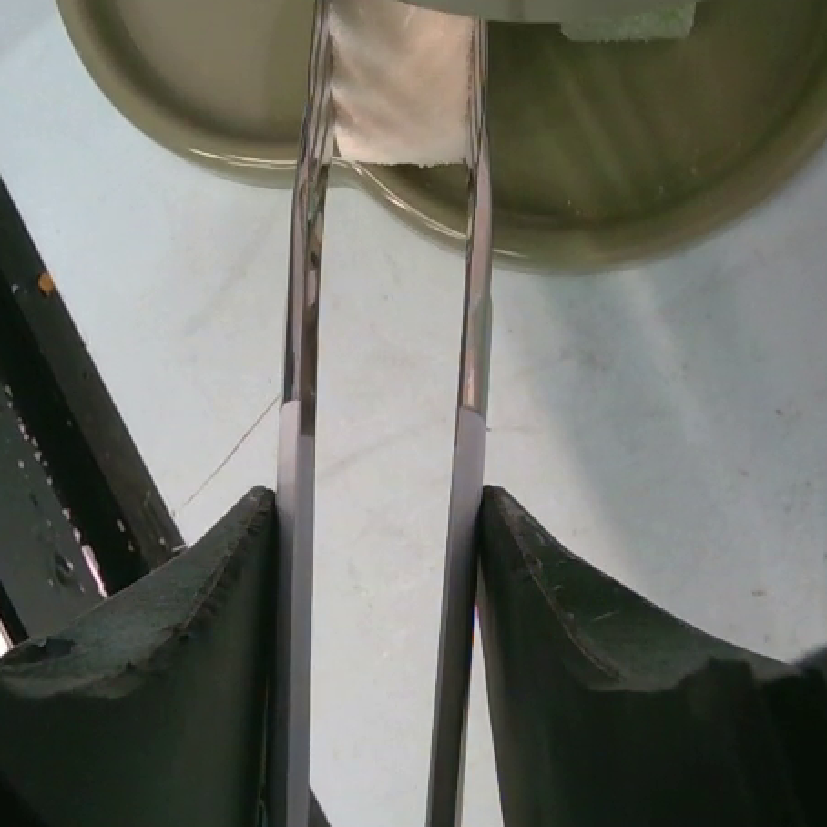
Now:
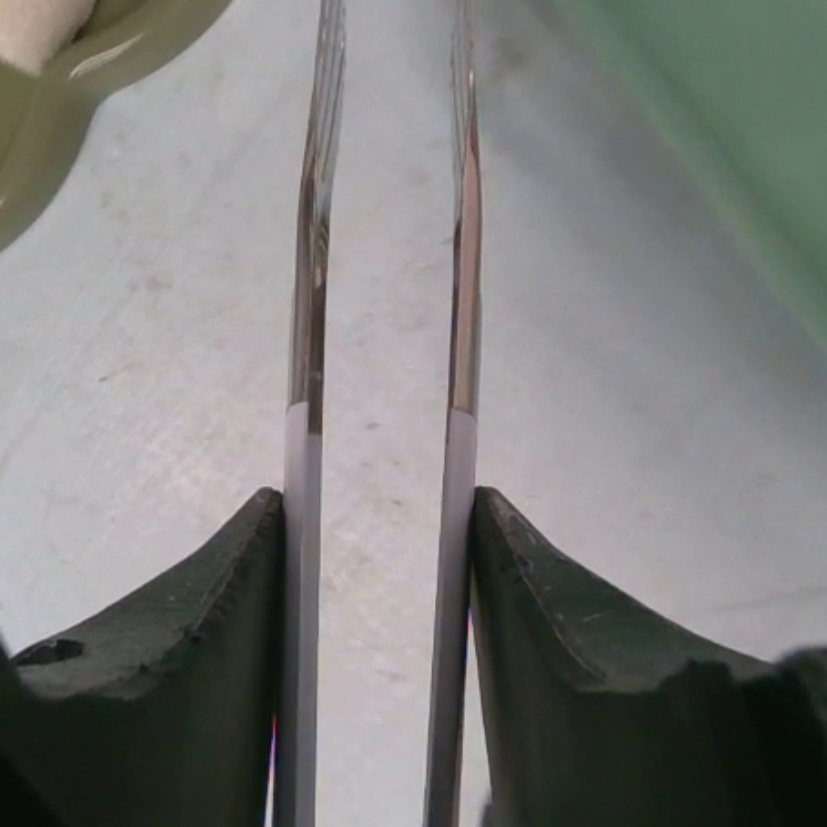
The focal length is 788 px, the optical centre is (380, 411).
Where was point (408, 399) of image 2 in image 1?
[811, 583]
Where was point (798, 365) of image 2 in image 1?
out of view
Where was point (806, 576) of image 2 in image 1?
out of view
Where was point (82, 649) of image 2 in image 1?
on the gripper
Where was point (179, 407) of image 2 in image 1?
[558, 489]
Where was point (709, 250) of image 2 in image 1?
out of view
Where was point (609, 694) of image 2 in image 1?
on the gripper
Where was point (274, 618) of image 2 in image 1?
on the gripper
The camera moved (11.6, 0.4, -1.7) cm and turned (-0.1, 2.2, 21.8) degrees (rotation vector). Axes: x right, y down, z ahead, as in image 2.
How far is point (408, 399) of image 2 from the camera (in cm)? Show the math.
Match in image 1: (811, 583)
Lens distortion: small
With the camera's turn undone = (811, 583) rotated by (0.1, -2.2, -21.8) degrees = (805, 415)
Shift in x = 805 - 408 = 397 px
Pixels from centre = 805 - 380 = 425 px
Depth = (focal length * move right - pixels from centre * move ahead) / shift = (788 * 11.6 - 425 * (-1.7)) / 397 = (9140.8 - (-722.5)) / 397 = 9863.3 / 397 = 24.8 cm
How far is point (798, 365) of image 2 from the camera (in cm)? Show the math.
Match in image 1: out of view, so can't triangulate
Estimated depth ≈ 22.5 cm
